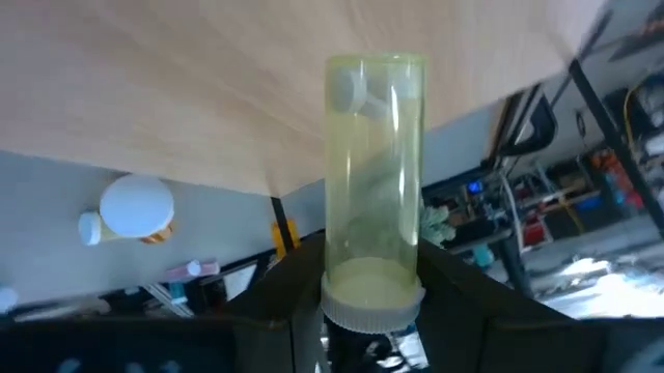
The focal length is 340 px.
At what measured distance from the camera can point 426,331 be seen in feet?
0.284

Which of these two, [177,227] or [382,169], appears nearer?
[382,169]

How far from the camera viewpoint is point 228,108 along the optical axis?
0.395 feet

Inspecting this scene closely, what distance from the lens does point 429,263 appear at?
0.084 metres

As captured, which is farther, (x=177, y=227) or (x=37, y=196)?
(x=177, y=227)

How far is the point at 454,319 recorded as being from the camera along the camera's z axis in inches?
2.81

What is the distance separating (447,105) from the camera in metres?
0.182

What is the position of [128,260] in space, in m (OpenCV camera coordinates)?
(-0.290, 0.100, 0.466)

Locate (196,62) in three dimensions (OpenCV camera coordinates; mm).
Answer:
(-39, -36, 94)

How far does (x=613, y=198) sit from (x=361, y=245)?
12.405ft

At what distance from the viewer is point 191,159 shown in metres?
0.148

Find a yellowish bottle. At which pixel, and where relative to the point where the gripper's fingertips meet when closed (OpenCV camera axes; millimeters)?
[375, 176], offset (-1, -22, -33)

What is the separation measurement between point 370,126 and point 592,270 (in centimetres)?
355.4

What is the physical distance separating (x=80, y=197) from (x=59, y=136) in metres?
0.172

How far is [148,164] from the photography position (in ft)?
0.458

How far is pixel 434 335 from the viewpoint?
8.2 centimetres

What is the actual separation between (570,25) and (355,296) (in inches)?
5.85

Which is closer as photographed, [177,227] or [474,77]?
[474,77]
